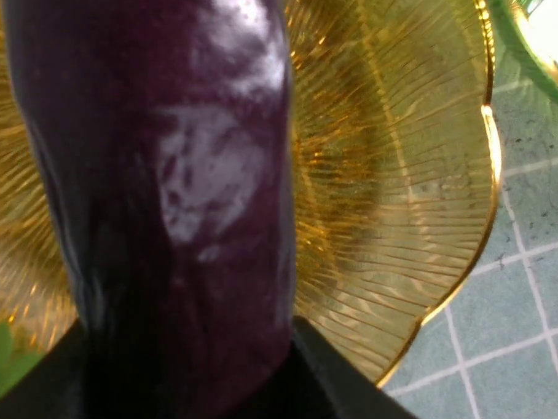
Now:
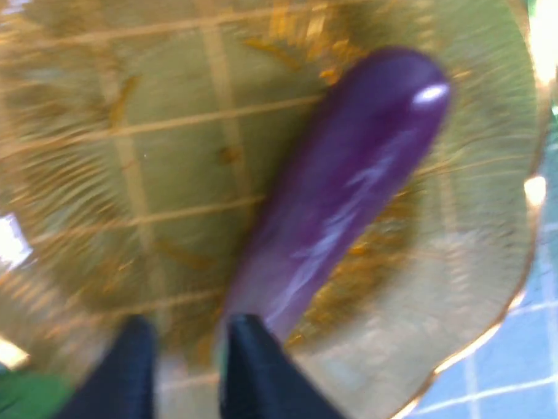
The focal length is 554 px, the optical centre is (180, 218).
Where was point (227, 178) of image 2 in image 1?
hidden
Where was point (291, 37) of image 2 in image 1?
hidden
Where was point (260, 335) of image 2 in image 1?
on the gripper
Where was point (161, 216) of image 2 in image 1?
hidden
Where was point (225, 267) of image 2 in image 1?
hidden
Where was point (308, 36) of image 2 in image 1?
hidden
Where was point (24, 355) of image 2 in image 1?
out of view
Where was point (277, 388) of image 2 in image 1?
on the gripper
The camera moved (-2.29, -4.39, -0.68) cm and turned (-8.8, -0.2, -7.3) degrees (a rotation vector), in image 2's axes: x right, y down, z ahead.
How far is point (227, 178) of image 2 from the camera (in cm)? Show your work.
Same point in image 1: hidden, so can't triangulate
Depth by eye ≈ 24.6 cm
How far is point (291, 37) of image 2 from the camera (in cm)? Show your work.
Same point in image 1: hidden, so can't triangulate
Depth by eye ≈ 24.0 cm
